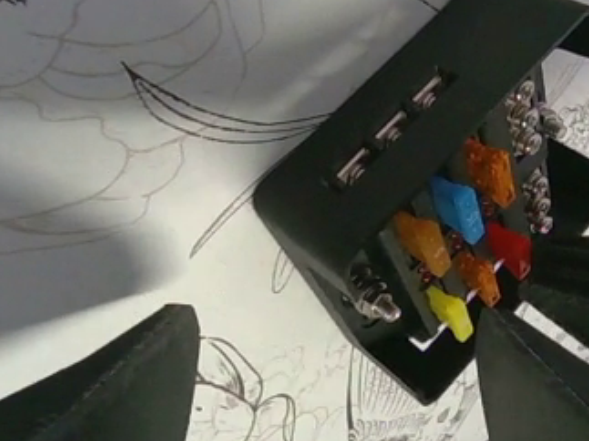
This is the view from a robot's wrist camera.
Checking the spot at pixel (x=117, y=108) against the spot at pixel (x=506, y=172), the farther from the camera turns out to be the spot at pixel (x=506, y=172).
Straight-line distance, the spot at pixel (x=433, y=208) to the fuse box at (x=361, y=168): 2.1 centimeters.
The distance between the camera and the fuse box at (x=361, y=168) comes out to 15.9 centimeters.
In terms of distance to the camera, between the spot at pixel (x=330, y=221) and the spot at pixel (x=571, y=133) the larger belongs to the spot at pixel (x=571, y=133).
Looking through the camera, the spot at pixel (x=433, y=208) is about 16.6 centimeters away.
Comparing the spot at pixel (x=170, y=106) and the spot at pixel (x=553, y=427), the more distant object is the spot at pixel (x=170, y=106).
